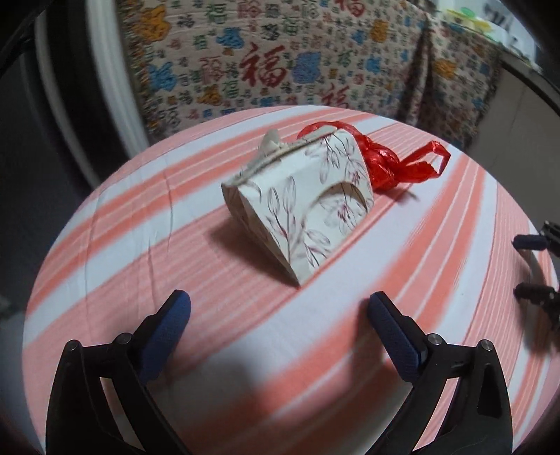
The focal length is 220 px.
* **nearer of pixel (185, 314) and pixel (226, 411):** pixel (226, 411)
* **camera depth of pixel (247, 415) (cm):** 8
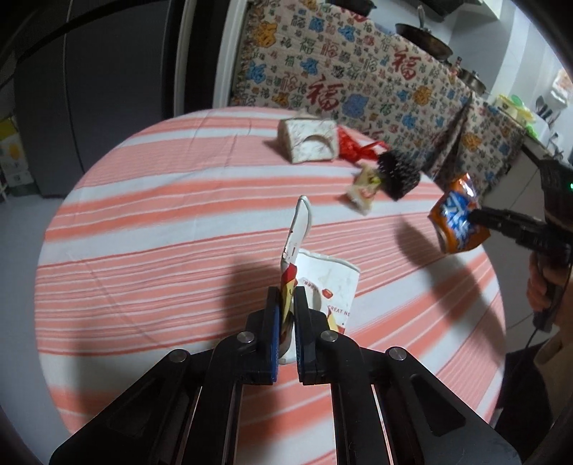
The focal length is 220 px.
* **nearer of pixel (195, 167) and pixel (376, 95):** pixel (195, 167)
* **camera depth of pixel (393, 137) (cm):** 78
